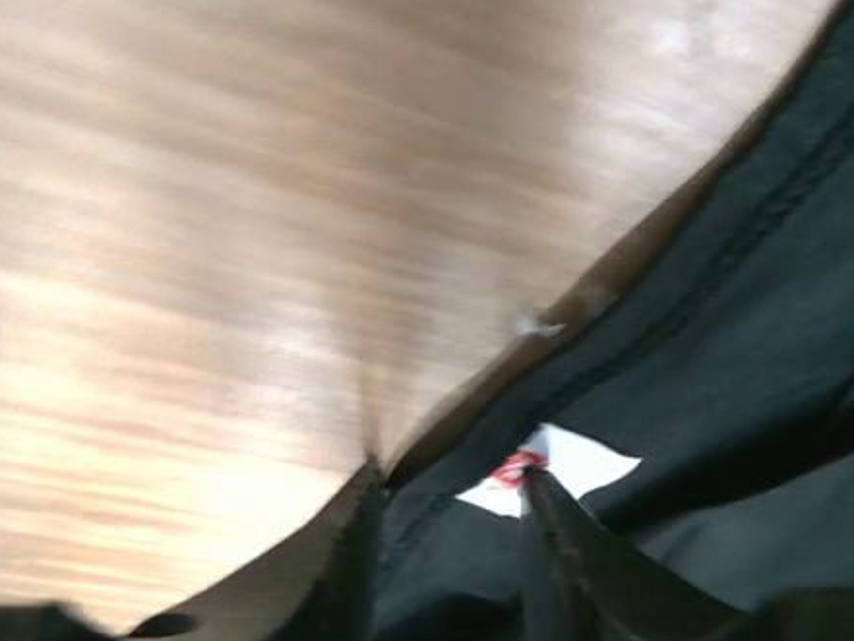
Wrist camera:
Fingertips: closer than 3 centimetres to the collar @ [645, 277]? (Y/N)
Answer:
N
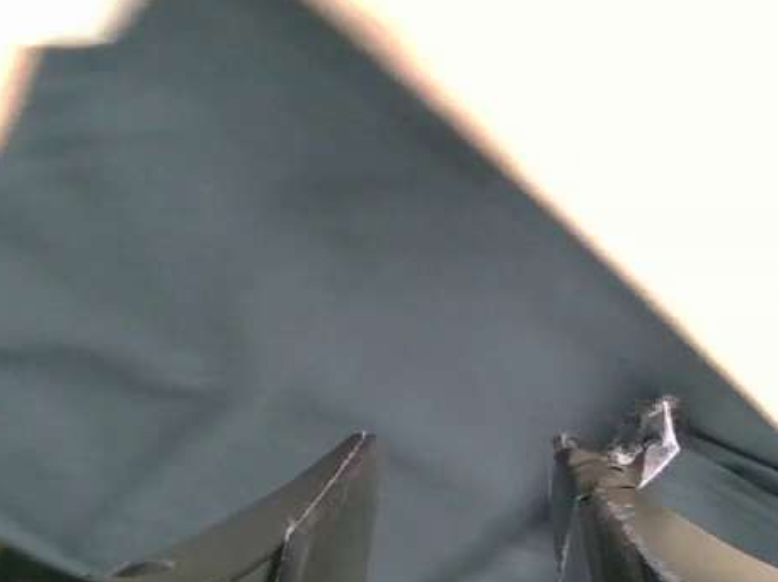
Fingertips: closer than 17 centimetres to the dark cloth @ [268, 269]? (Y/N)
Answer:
Y
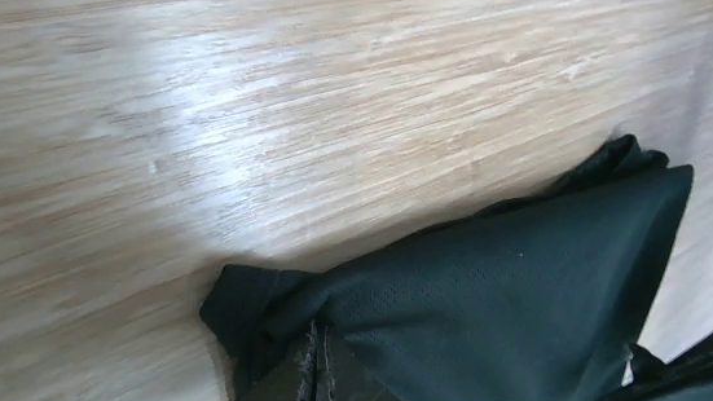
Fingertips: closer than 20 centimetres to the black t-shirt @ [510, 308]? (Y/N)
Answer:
Y
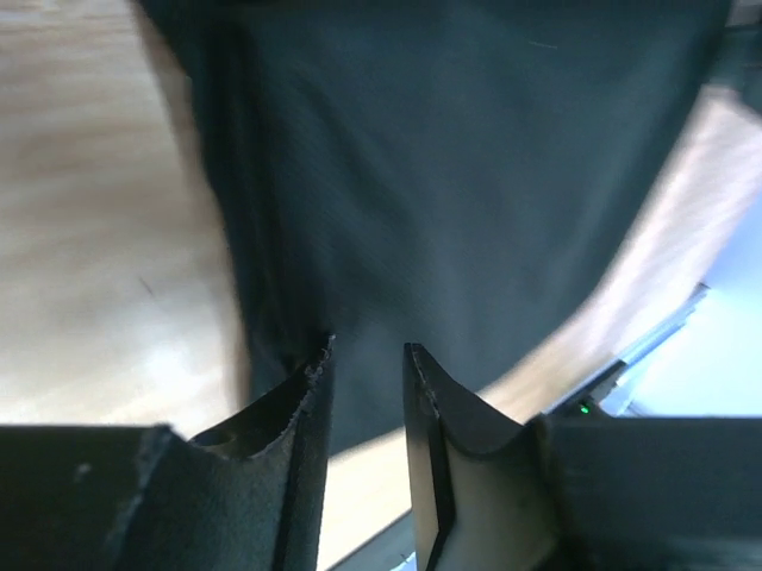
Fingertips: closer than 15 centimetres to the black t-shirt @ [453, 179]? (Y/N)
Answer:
Y
